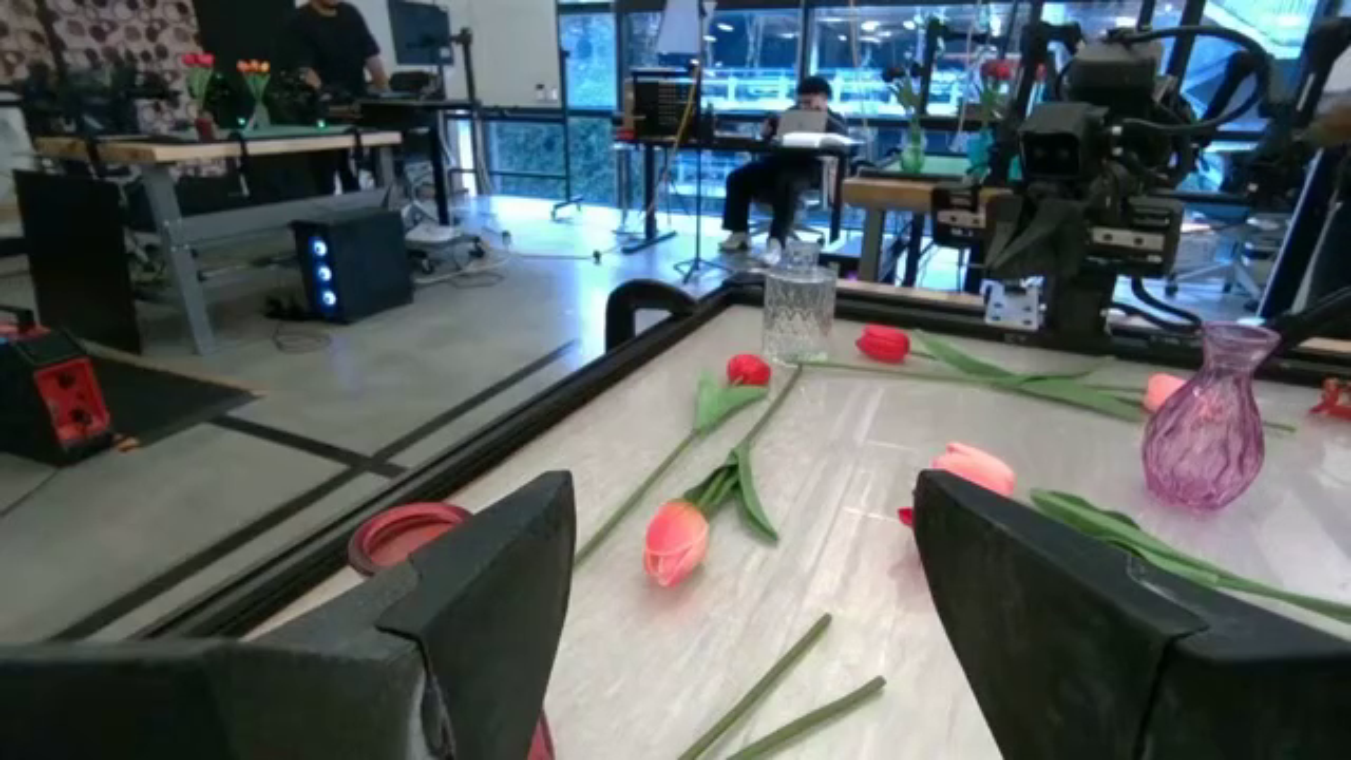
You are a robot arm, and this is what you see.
Prompt: If a robot sorting these two by position mixed up its rule and ordered them right-to-left instead of left-to-right, which comes first, the pink vase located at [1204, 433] or the pink tulip located at [678, 528]?
Response: the pink vase

Prompt: To slide the pink vase away from the red tulip located at [748, 370], which way should I push it, right or left, from the camera's view?
Response: right

Prompt: Which of the pink tulip located at [678, 528] or the red tulip located at [748, 370] would a wiper moving upward from the image's bottom border reach sooner?
Response: the pink tulip

